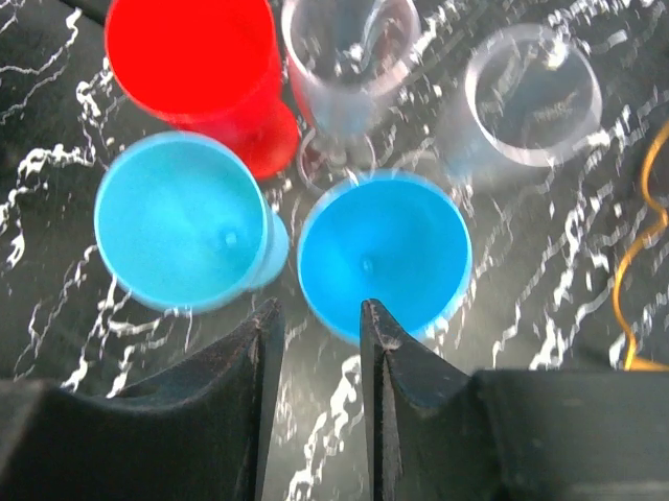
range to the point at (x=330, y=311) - 23 centimeters
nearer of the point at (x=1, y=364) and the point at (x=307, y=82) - The point at (x=307, y=82)
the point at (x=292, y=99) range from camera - 39 centimeters
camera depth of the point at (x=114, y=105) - 39 centimeters
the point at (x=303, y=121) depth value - 39 centimeters
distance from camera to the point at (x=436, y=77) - 39 centimeters
